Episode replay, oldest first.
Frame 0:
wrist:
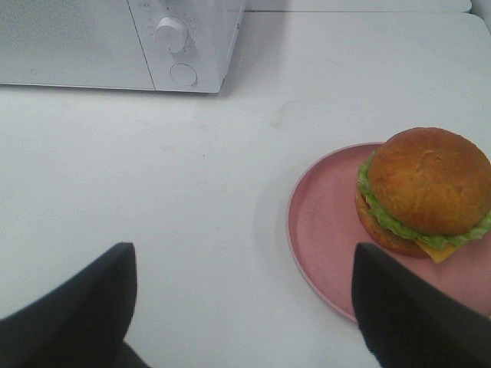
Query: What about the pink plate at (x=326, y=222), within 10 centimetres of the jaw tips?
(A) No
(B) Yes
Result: A
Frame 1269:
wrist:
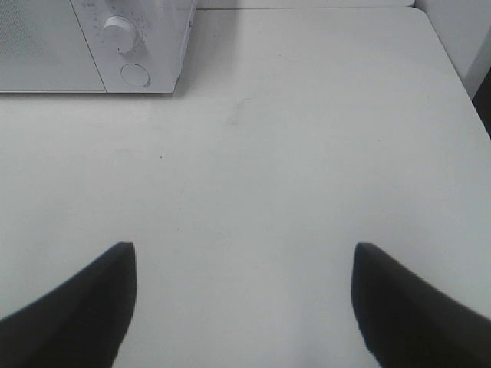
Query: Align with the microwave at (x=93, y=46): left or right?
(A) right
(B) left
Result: B
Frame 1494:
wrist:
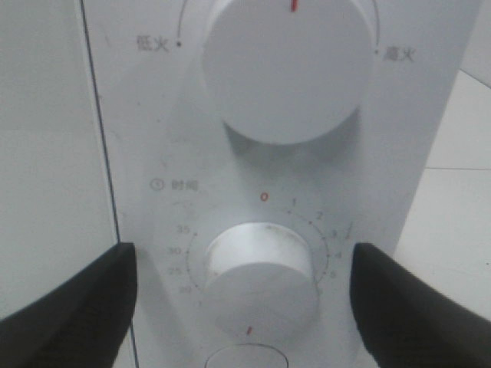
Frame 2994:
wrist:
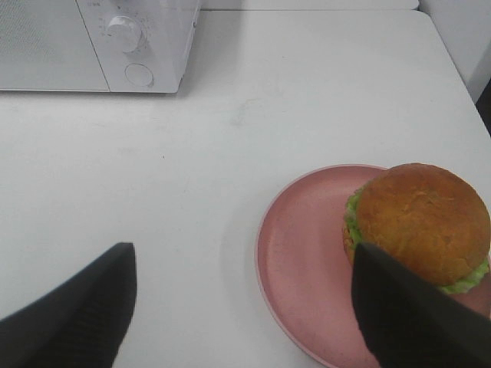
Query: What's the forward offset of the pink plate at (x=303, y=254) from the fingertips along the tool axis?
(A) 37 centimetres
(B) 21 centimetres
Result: B
